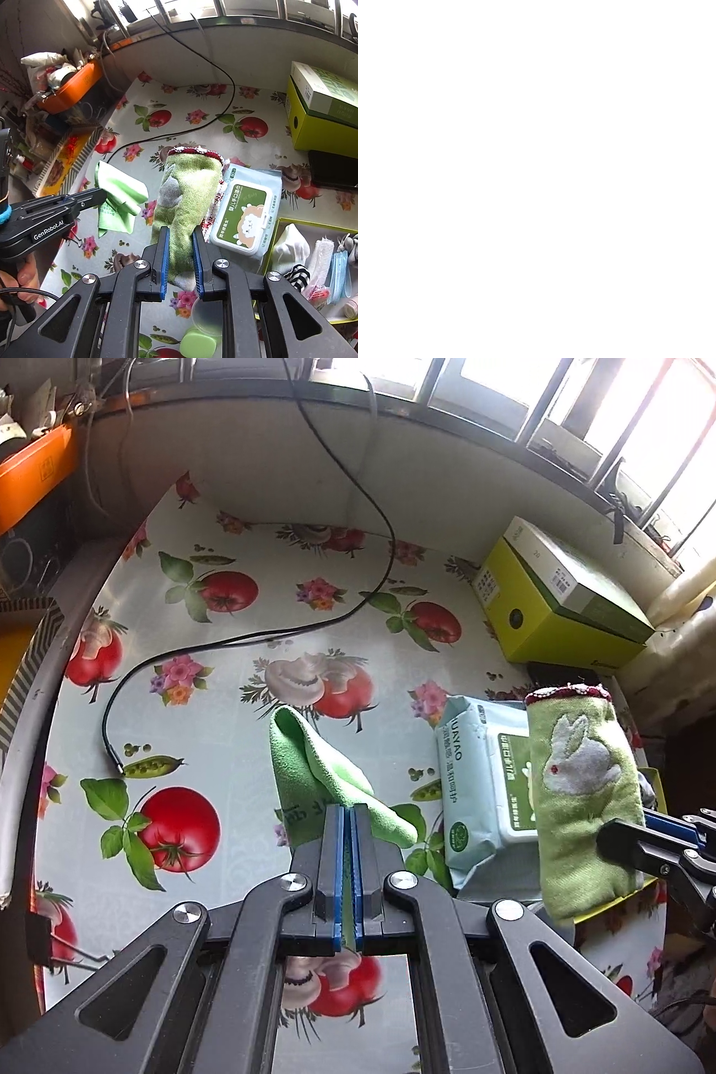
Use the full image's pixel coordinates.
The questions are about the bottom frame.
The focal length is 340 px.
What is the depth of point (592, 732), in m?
0.125
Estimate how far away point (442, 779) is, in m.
0.287
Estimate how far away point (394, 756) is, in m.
0.296
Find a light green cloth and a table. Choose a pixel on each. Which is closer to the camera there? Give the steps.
Light green cloth: pixel (312, 777), depth ≈ 12.4 cm
Table: pixel (235, 699), depth ≈ 28.8 cm
Depths: 12.4 < 28.8
Closer to the camera: light green cloth
